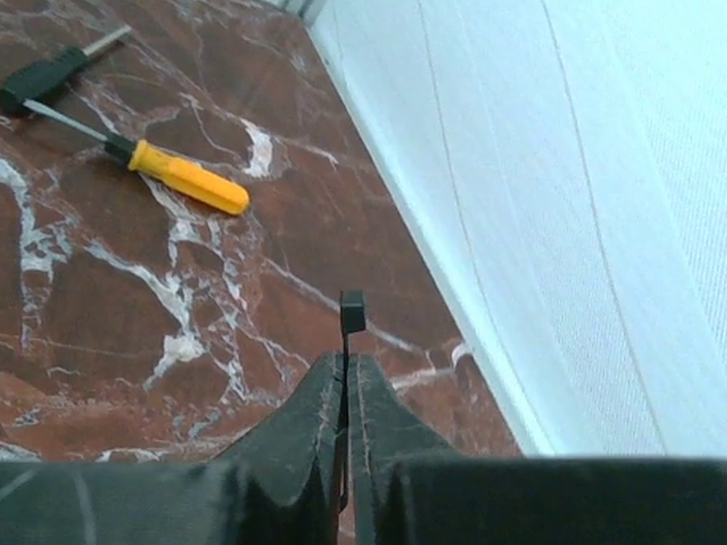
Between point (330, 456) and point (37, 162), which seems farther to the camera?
point (37, 162)

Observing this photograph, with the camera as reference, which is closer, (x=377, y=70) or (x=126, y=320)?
(x=126, y=320)

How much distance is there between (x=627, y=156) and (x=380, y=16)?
302 mm

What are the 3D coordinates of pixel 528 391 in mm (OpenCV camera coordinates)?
(116, 84, 439)

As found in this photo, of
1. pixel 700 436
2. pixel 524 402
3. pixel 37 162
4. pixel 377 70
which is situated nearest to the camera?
pixel 37 162

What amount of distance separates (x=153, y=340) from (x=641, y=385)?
0.286m

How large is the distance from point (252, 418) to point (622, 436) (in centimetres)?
23.5

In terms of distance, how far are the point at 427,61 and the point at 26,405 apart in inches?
16.88

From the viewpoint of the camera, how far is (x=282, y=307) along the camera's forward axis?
36.2 centimetres

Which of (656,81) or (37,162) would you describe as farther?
(656,81)

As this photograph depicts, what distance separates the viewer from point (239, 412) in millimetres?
298

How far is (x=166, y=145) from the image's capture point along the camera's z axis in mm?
394

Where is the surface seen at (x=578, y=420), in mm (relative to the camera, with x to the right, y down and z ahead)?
(141, 98, 411)

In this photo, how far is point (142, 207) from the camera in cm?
34.8

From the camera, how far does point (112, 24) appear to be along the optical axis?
445 millimetres

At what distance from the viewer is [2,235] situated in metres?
0.284

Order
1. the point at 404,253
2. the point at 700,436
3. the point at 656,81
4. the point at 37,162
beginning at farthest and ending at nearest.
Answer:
1. the point at 404,253
2. the point at 656,81
3. the point at 700,436
4. the point at 37,162

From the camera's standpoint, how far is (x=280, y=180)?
44.2 cm

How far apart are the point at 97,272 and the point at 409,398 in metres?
0.190

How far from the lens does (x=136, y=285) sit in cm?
31.1

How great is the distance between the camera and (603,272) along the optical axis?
406 millimetres

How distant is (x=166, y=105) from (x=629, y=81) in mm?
303

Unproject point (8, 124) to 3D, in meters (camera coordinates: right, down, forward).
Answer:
(-0.189, -0.079, 0.329)
